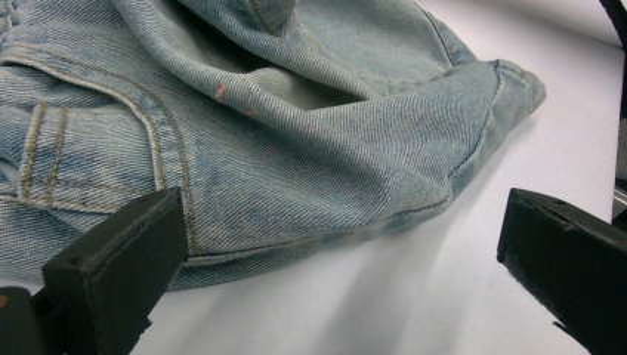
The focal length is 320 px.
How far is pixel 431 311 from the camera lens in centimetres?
12.7

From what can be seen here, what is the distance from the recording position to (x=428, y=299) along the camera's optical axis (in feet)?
0.426

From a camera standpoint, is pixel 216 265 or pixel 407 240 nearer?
pixel 216 265

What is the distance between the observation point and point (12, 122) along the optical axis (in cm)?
10.5

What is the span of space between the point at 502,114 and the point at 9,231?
219mm

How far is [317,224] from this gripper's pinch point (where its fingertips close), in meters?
0.013

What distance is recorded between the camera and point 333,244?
13.7 centimetres

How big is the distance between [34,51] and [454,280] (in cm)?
20.3

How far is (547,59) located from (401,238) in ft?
0.732

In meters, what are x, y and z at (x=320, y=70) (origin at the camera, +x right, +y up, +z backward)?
(0.003, 0.051, -0.152)

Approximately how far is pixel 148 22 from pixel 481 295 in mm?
181

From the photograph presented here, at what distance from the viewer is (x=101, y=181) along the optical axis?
0.365 ft

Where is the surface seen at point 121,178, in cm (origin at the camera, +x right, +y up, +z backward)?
(-6.5, 0.0, -10.9)

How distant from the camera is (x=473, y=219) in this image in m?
0.156

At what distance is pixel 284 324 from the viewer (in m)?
0.116

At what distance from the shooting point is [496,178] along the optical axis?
174mm

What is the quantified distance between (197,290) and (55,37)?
127 millimetres

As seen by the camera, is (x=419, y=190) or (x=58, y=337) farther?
(x=419, y=190)

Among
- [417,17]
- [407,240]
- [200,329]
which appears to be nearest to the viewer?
[200,329]

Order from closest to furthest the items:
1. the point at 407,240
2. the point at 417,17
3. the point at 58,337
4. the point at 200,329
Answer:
the point at 58,337 < the point at 200,329 < the point at 407,240 < the point at 417,17

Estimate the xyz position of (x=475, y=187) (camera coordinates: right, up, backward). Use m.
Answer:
(0.085, -0.005, -0.168)

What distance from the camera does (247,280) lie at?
0.401ft

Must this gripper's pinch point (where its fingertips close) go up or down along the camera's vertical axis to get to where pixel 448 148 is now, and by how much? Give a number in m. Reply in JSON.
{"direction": "up", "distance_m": 0.021}

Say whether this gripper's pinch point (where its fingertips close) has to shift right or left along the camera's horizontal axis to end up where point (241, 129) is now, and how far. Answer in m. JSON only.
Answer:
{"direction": "left", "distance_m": 0.038}

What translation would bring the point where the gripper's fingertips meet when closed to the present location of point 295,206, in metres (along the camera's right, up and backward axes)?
(-0.016, -0.003, -0.003)

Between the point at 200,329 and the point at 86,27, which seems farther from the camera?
the point at 86,27

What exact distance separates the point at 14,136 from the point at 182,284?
73 mm
